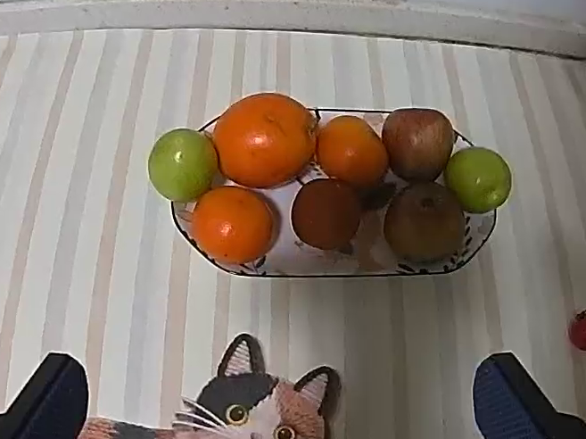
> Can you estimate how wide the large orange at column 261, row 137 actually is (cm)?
7.8 centimetres.
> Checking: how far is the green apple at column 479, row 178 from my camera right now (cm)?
40.9 centimetres.
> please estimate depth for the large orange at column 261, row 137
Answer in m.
0.406 metres.
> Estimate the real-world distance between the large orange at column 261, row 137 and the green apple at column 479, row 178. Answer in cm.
17.3 centimetres.
